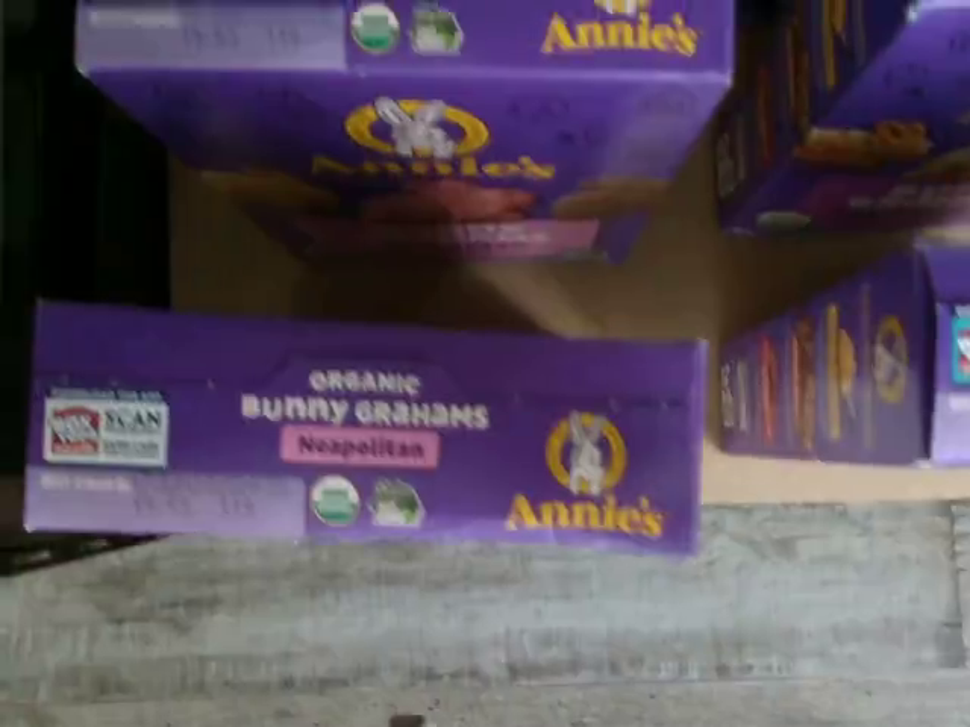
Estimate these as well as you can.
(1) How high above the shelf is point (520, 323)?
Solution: ~0.0 cm
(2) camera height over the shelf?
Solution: ~38.6 cm
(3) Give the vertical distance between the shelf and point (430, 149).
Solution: ~15.8 cm
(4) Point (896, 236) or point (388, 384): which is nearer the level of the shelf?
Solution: Point (896, 236)
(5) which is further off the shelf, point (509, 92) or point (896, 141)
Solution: Point (509, 92)
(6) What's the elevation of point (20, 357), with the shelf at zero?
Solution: ~6.9 cm
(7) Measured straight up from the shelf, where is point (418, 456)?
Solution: ~20.5 cm
